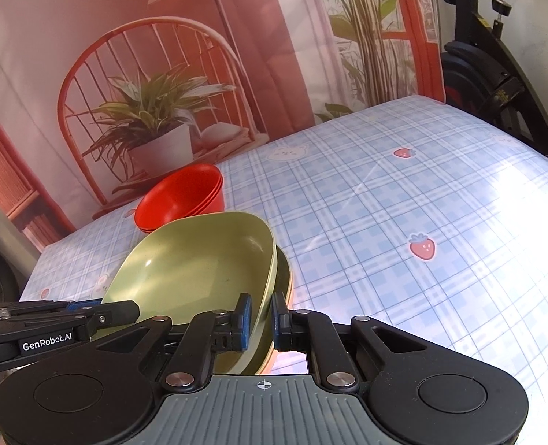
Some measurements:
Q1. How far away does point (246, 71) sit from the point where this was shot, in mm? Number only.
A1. 491

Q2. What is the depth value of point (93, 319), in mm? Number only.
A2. 143

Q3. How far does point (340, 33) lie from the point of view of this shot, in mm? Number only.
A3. 467

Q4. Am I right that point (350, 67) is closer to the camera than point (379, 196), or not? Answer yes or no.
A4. no

